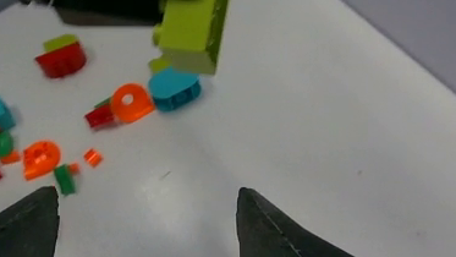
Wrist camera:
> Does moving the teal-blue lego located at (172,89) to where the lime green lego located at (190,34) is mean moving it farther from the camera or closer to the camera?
Closer.
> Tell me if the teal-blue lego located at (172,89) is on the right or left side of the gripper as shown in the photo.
Right.
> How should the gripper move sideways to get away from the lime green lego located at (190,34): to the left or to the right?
Left.
